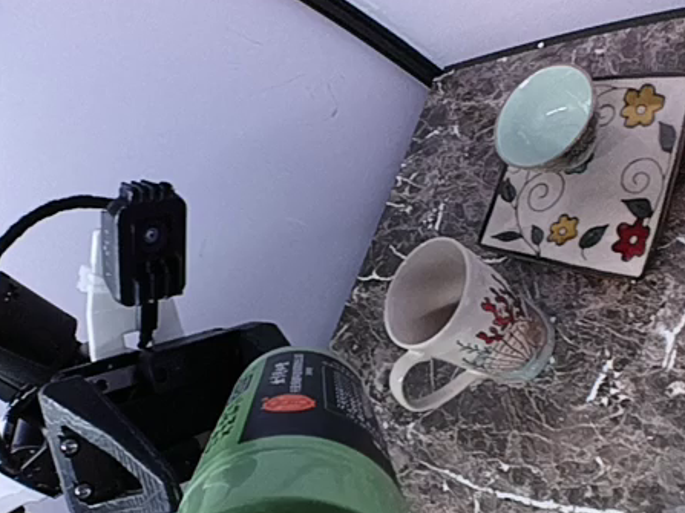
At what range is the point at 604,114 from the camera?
0.481 m

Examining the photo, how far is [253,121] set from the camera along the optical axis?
2.380ft

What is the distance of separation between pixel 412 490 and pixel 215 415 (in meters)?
0.326

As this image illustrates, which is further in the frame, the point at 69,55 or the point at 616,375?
the point at 69,55

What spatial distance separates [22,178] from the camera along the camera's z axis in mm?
576

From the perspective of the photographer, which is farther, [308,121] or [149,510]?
[308,121]

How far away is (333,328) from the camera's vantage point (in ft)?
2.650

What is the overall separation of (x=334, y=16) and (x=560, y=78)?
0.408 metres

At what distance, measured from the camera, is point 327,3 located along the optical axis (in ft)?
2.434

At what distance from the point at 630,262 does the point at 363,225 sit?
47.5 centimetres

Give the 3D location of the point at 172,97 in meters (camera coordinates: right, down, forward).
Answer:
(-0.226, -0.219, 0.666)

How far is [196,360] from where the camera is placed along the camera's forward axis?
24.5 centimetres

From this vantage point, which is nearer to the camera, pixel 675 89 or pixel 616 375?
pixel 616 375

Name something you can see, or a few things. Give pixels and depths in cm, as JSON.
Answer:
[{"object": "square flowered plate", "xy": [616, 198], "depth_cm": 43.6}, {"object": "pale teal bowl", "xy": [546, 117], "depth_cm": 49.9}]

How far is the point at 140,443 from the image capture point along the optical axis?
0.544 feet

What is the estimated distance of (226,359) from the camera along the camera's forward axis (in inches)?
10.14

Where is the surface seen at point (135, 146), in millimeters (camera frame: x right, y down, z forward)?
(-270, -150, 647)

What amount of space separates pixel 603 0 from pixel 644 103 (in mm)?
172
